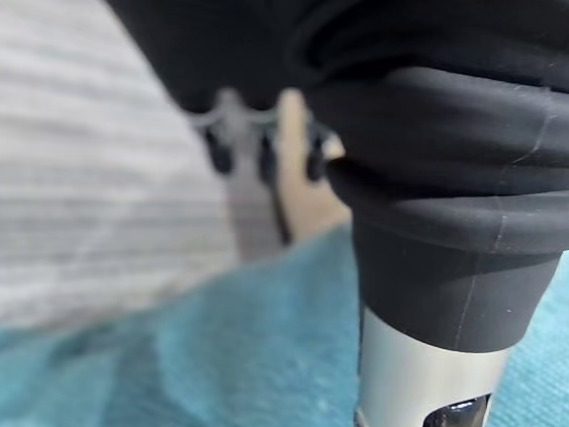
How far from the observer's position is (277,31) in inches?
2.78

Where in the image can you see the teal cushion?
(178, 378)

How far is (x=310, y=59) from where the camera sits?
66 mm

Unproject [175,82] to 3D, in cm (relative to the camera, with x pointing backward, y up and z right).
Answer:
(-9.4, 3.6, -3.0)

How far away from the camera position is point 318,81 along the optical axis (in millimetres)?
67

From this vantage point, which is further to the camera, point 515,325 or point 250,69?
point 250,69

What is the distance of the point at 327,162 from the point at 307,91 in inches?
0.63

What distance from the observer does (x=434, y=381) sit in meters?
0.067

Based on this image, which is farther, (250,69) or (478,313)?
(250,69)

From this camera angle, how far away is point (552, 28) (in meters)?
0.045

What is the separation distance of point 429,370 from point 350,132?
0.055 metres

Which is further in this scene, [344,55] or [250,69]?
[250,69]

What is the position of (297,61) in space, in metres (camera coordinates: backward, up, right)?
(-0.067, 0.031, 0.003)

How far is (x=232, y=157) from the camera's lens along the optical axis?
0.468 feet

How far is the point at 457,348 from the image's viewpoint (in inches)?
2.50

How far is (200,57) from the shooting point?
8.5 centimetres

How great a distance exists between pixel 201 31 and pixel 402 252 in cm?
6.7
